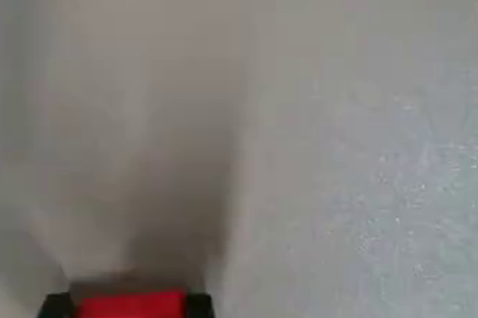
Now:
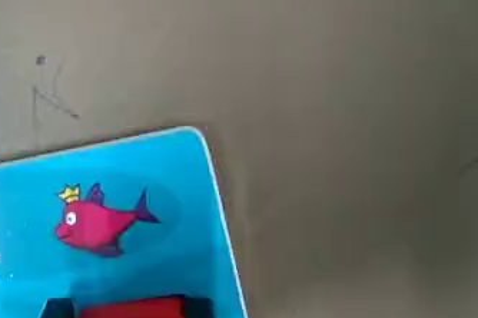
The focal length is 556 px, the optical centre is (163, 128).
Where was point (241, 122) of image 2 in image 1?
out of view
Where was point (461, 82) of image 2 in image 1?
out of view
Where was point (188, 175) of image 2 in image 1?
out of view
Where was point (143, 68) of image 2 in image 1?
out of view
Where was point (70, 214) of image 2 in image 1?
out of view
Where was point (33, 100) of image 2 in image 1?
out of view
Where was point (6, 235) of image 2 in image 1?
out of view
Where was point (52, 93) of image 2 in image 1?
out of view
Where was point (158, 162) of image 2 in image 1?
out of view
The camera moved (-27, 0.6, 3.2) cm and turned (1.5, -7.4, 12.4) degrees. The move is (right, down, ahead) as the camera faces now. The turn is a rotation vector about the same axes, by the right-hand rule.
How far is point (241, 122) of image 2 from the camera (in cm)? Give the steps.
In image 1: out of view, so can't triangulate
Depth ≈ 15.2 cm
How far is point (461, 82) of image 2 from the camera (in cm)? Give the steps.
In image 1: out of view, so can't triangulate
Depth ≈ 14.3 cm
